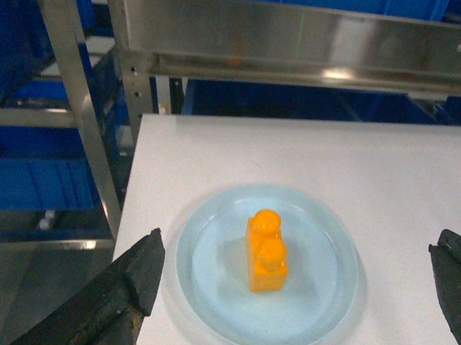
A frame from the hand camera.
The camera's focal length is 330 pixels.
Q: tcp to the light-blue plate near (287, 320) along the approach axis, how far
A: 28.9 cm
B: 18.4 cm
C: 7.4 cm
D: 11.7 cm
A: D
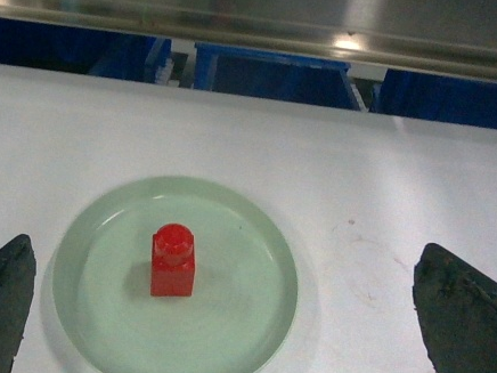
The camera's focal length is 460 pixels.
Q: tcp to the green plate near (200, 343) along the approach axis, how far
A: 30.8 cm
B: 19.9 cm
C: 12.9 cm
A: C
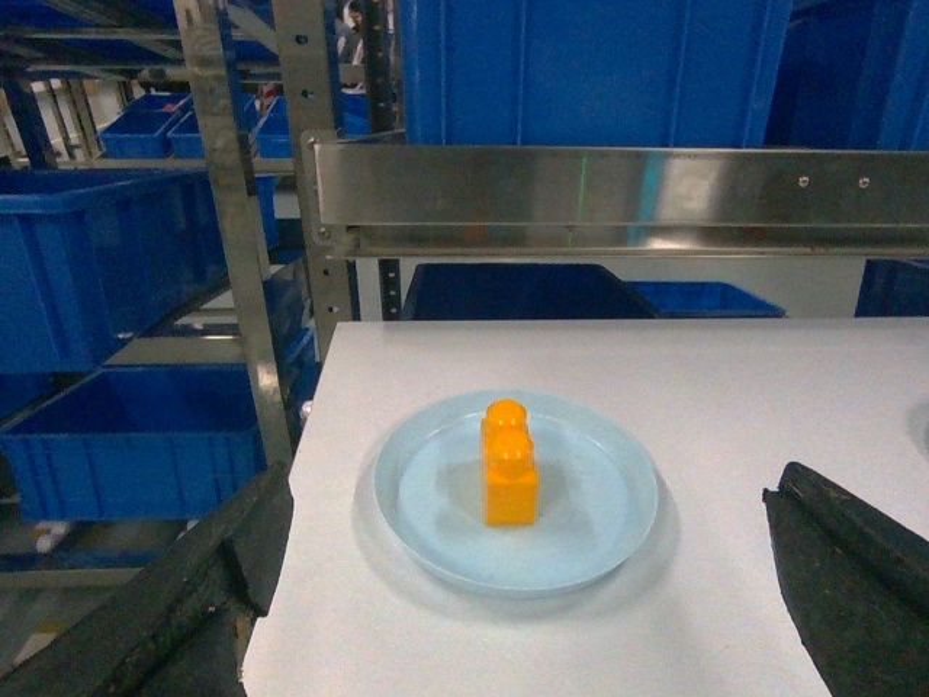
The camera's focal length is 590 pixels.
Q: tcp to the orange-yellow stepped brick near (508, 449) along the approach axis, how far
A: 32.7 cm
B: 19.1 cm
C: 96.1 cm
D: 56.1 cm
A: B
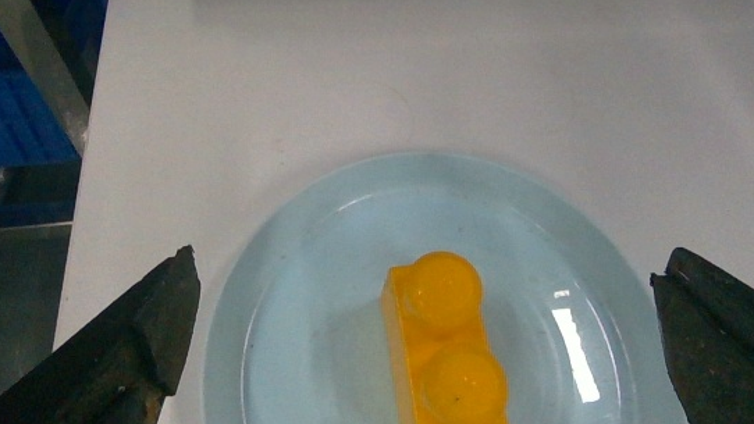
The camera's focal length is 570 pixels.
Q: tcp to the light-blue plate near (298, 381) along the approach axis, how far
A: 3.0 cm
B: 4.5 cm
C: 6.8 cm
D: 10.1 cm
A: C
